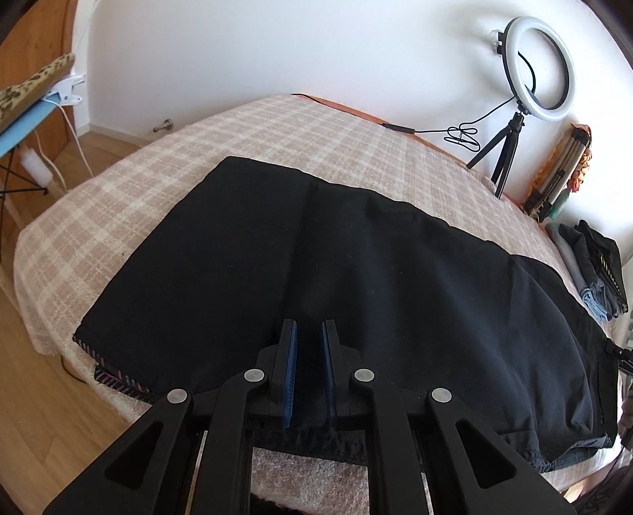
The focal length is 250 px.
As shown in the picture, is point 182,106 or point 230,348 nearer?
point 230,348

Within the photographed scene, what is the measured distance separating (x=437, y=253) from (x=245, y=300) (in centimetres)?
15.3

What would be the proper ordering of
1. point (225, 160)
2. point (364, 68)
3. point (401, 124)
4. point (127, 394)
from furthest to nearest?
point (401, 124) > point (364, 68) > point (225, 160) > point (127, 394)

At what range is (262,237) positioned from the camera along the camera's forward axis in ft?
0.513

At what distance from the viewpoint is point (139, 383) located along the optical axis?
0.079 metres

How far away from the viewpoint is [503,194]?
1.604 ft

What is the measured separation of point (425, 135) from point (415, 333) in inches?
21.11

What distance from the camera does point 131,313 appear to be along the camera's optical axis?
0.098 m

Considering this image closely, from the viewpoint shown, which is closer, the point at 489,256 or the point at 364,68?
the point at 489,256

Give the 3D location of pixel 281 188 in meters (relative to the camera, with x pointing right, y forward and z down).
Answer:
(-0.028, 0.195, -0.056)

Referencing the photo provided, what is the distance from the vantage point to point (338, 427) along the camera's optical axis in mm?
61

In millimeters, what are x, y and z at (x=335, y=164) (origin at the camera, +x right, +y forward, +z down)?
(21, 264, -102)

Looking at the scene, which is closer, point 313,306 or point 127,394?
point 127,394

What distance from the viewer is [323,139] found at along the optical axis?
308 millimetres

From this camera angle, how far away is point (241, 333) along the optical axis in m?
0.113

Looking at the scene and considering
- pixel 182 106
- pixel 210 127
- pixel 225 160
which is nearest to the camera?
pixel 225 160

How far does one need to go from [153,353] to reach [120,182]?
0.560 ft

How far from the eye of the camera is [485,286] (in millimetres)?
184

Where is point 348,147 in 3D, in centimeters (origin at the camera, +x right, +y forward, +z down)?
(4.2, 30.9, -14.4)

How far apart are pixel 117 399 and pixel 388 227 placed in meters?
0.213

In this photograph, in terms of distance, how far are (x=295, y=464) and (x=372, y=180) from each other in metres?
0.259

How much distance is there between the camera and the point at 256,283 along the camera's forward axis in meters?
0.133
